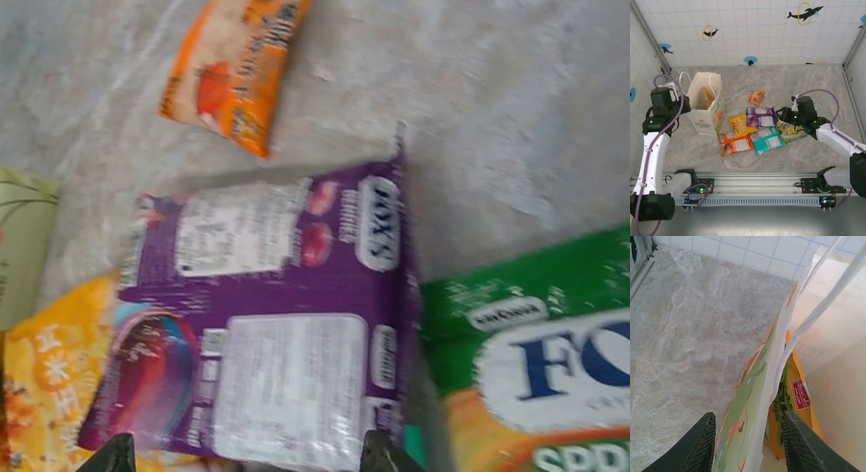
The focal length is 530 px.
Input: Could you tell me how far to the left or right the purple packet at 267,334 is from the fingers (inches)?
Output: 0.3 inches to the right
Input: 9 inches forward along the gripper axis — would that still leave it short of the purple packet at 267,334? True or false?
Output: False
